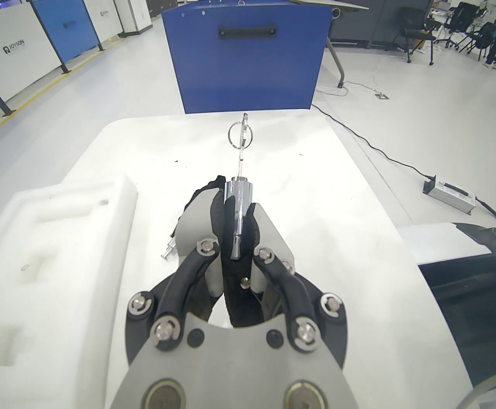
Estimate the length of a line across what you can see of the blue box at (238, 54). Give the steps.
True span: about 39.2 cm
Endpoints: (171, 57), (323, 51)
Span in the image = sqrt((323 - 171)^2 + (57 - 51)^2) = 152 px
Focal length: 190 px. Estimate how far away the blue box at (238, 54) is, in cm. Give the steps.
Distance = focal length * true span / span in the image = 190 * 39.2 / 152 = 49.0 cm
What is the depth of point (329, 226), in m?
0.277
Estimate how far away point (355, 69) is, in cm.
246.0
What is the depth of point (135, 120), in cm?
51.0
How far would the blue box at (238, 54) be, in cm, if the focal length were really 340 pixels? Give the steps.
Distance = focal length * true span / span in the image = 340 * 39.2 / 152 = 87.7 cm
